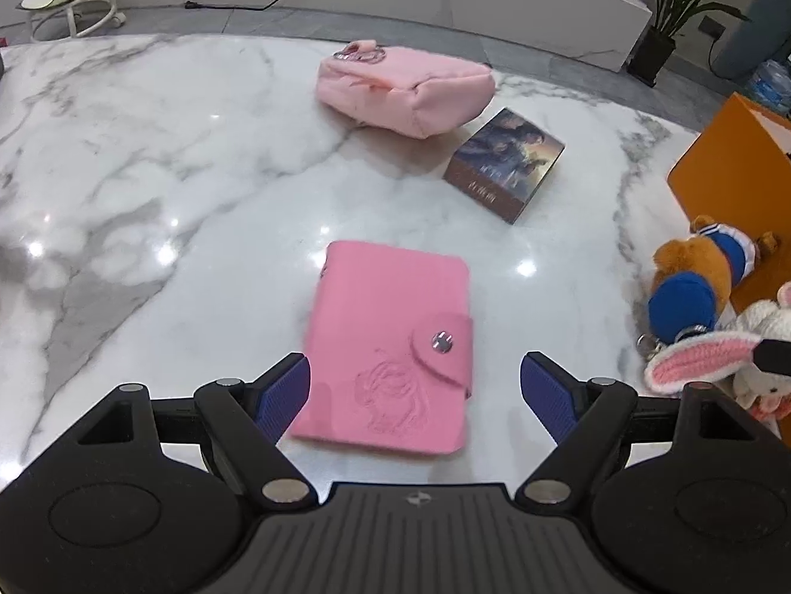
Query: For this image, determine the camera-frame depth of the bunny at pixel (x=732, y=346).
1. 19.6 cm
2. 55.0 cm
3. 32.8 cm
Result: 1. 19.6 cm
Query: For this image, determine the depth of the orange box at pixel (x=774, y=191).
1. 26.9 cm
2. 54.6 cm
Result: 1. 26.9 cm
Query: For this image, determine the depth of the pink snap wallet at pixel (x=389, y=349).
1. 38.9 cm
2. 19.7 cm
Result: 2. 19.7 cm
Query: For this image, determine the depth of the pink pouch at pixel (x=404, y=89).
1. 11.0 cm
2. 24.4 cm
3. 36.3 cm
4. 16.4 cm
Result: 2. 24.4 cm
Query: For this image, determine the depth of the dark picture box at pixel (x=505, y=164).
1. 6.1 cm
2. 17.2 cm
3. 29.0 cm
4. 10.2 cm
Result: 3. 29.0 cm
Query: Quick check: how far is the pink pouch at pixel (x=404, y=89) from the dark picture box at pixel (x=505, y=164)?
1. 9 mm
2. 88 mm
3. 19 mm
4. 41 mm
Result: 2. 88 mm
